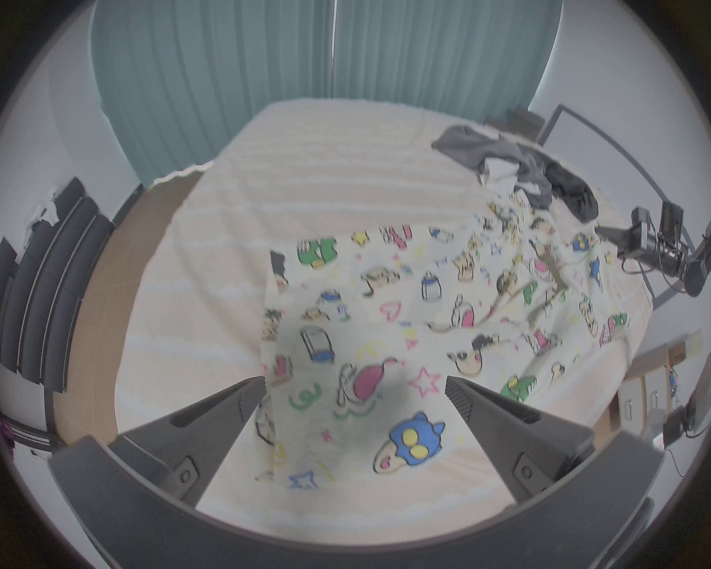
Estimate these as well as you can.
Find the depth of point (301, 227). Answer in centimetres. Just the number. 26.2
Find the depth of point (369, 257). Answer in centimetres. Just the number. 24.0
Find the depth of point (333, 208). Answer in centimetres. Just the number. 28.6
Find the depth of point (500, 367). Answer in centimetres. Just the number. 15.7
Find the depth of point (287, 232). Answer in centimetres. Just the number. 25.6
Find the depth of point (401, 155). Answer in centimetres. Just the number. 40.9
